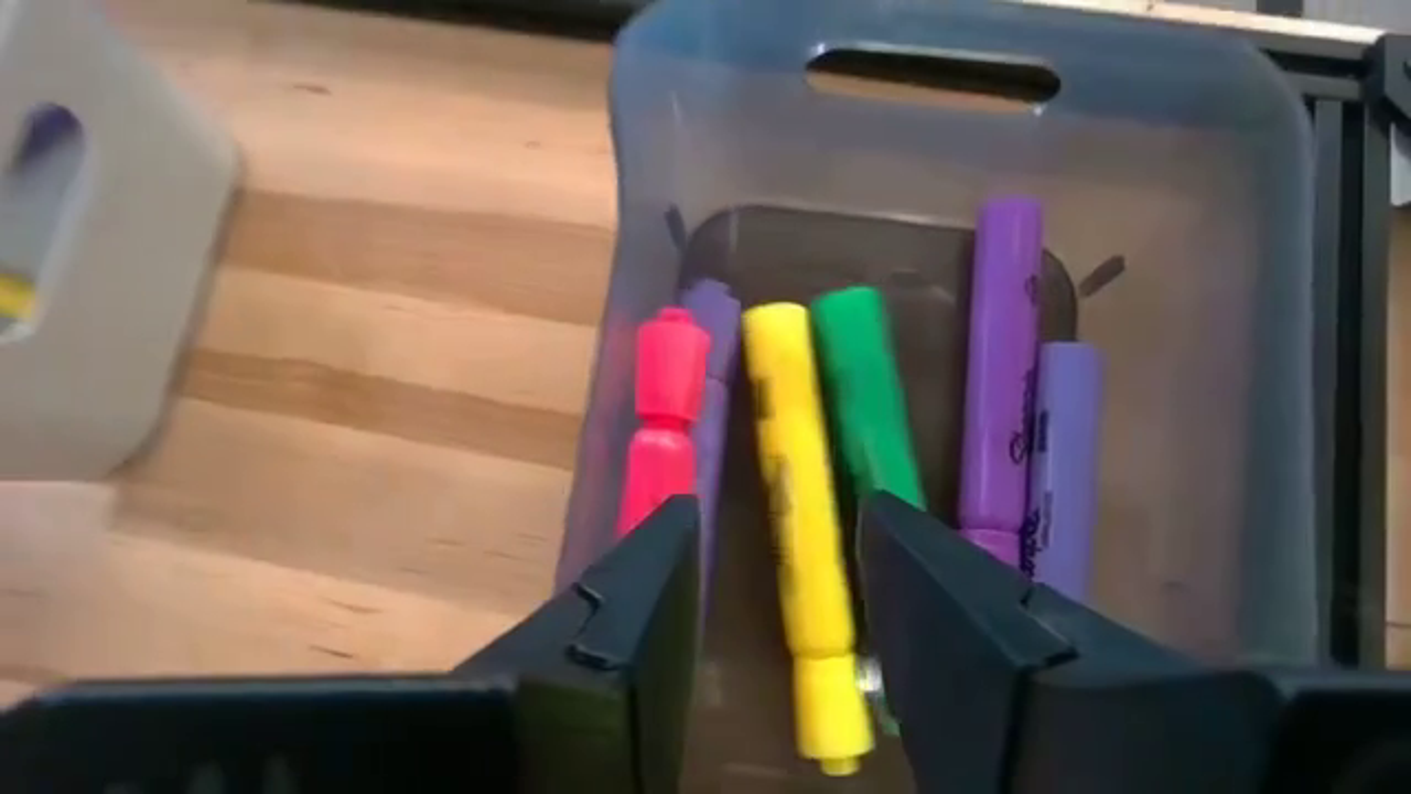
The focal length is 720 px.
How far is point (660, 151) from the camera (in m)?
0.173
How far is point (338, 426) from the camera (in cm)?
21.7
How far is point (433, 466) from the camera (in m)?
0.213
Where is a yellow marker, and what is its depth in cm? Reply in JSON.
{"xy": [830, 724], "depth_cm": 17.3}
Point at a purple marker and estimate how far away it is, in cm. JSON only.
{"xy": [1010, 217], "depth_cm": 19.8}
